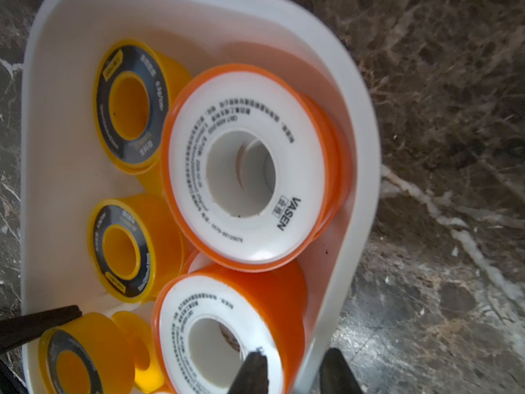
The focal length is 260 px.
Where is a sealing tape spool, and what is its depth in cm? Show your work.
Position in the image: (243, 227)
Edge pixels: (172, 106), (323, 229)
Span in the image = √((323 − 172)² + (229 − 106)²) = 195 px
True span ≈ 7.3 cm
Depth = focal length × true span / span in the image = 260 × 7.3 / 195 = 9.7 cm
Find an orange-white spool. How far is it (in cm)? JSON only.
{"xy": [225, 313], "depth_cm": 10.8}
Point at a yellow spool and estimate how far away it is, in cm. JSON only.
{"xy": [84, 349], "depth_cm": 13.6}
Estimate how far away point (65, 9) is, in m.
0.114
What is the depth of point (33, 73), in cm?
12.4
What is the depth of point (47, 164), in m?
0.144
